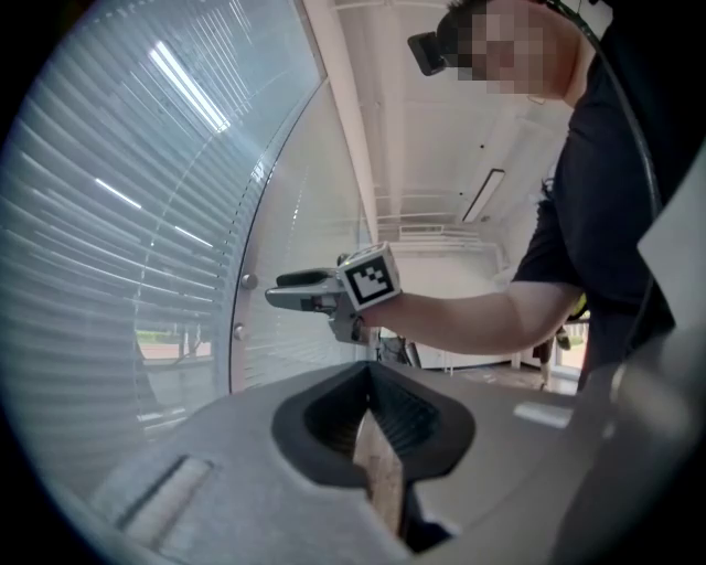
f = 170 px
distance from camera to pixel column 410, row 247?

Around 129.0 inches.

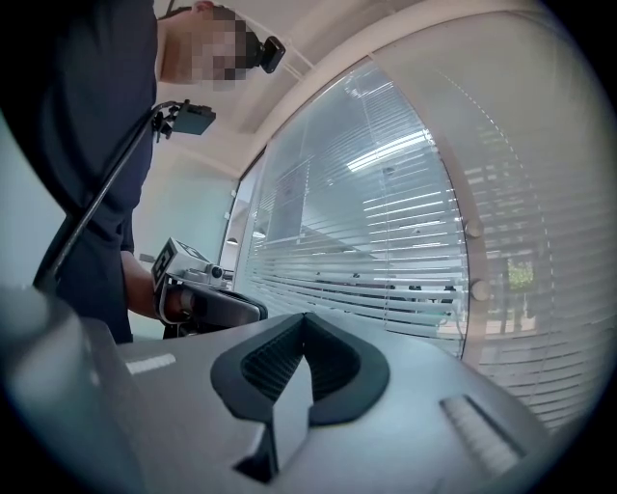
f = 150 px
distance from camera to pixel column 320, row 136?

Around 22.9 inches.

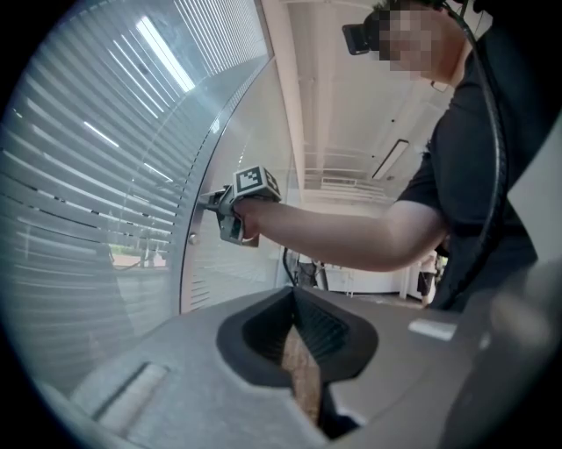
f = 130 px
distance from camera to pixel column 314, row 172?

Around 135.9 inches.

